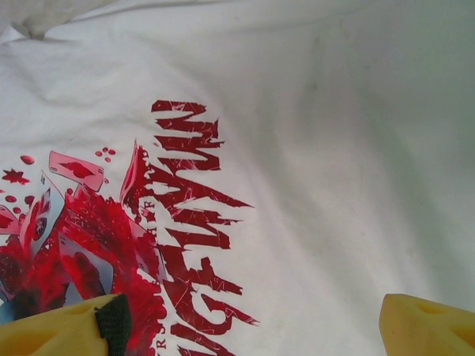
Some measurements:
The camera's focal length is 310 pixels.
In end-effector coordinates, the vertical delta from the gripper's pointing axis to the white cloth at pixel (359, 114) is 4 cm up.
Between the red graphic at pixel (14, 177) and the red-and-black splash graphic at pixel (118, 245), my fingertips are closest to the red-and-black splash graphic.
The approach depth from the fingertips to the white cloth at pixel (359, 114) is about 11 cm.
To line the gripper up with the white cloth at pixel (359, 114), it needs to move 6 cm to the right.
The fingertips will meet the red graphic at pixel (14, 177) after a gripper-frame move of 23 cm to the left, 4 cm down and 21 cm forward.
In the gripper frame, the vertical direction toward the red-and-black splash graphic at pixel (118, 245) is down.
